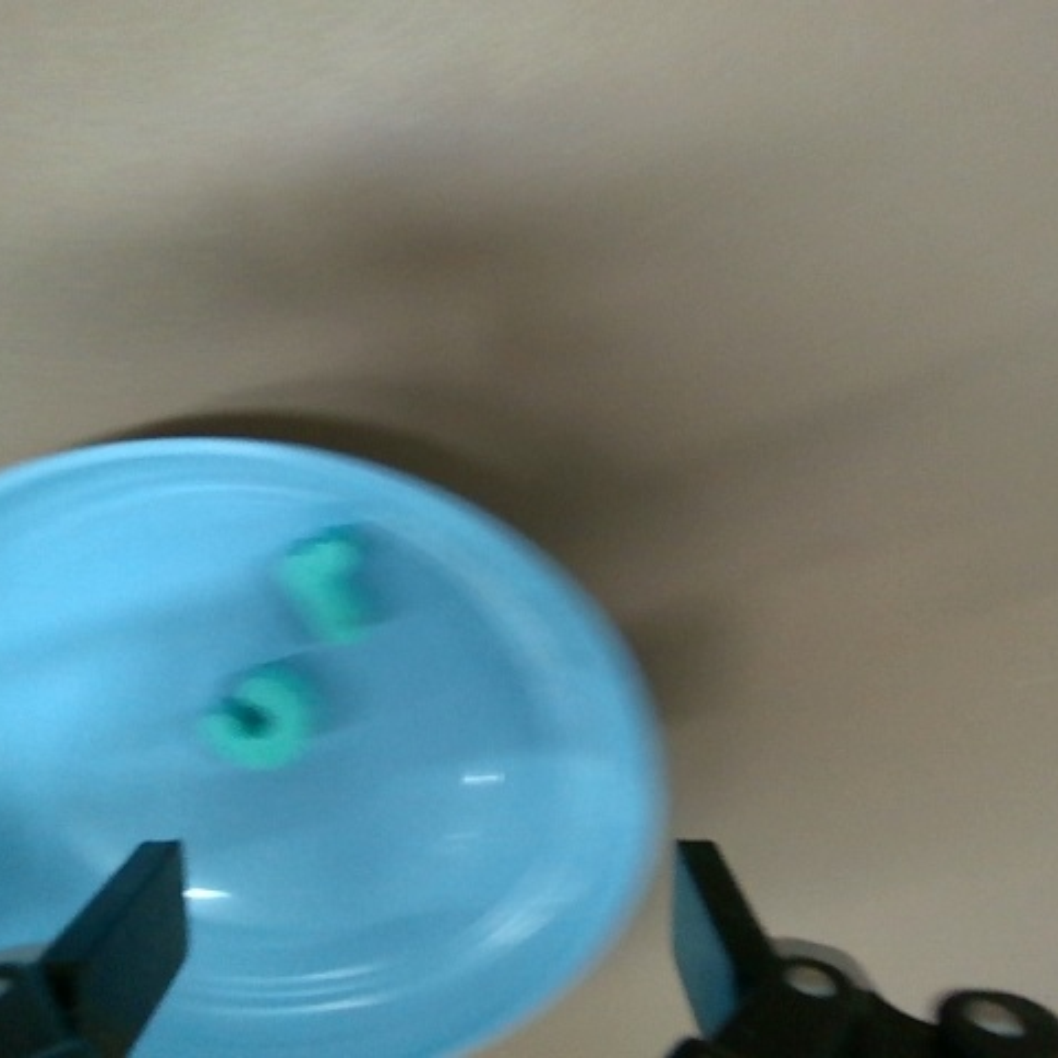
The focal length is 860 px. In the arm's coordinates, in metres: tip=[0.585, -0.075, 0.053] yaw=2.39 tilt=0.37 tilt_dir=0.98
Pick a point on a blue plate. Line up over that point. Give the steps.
Blue plate: pixel (20, 688)
Going straight down, the gripper lands at: (428, 689)
Error right in the picture ≈ -0.098 m
Error up in the picture ≈ 0.007 m
Picture right, in the arm's axes = (cos(yaw), sin(yaw)) = (cos(2.39), sin(2.39)) = (-0.731, 0.683)
Picture up, in the arm's axes = (-sin(yaw), cos(yaw)) = (-0.683, -0.731)
Move = error right * picture right + error up * picture up = -0.098 * (-0.731, 0.683) + 0.007 * (-0.683, -0.731) = (0.067, -0.072) m
Target = tip + move = (0.585, -0.075) + (0.067, -0.072) = (0.652, -0.147) m
Length of the move = sqrt(0.067^2 + (-0.072)^2) = 0.098 m
Lined up already (within 0.02 m)? 0.098 >= 0.02, so no
